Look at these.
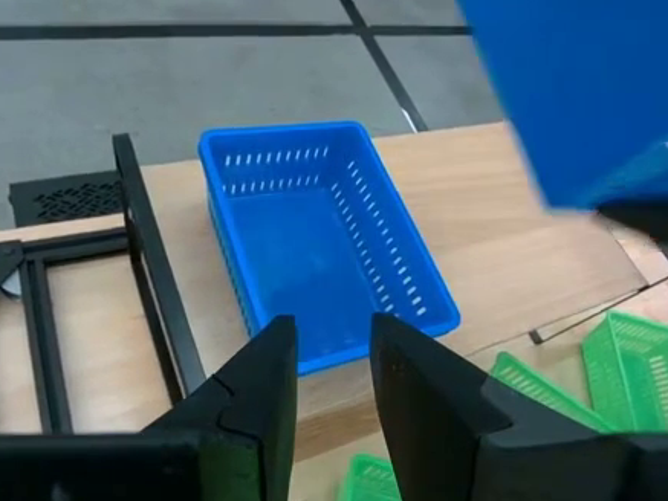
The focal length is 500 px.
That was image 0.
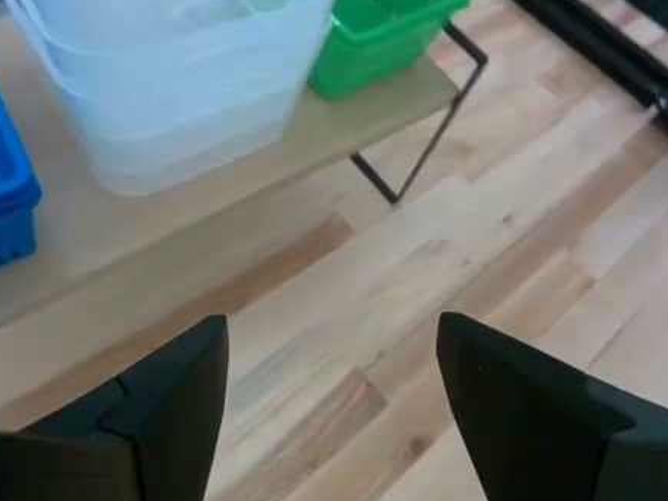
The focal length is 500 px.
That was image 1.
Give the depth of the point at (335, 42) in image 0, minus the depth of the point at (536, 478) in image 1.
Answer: 83.0in.
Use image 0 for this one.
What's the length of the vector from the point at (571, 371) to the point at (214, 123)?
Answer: Approx. 56.6in.
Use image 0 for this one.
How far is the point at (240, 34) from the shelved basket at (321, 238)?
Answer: Approx. 75.0in.
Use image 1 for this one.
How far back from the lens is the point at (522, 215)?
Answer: Approx. 21.2in.
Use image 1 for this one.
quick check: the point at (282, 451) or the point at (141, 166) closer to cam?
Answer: The point at (141, 166).
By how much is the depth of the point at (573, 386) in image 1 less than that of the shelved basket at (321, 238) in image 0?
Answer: 10.5in.
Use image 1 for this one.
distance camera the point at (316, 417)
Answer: Approx. 14.9in.
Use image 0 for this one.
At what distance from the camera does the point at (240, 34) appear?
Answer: Approx. 78.3in.
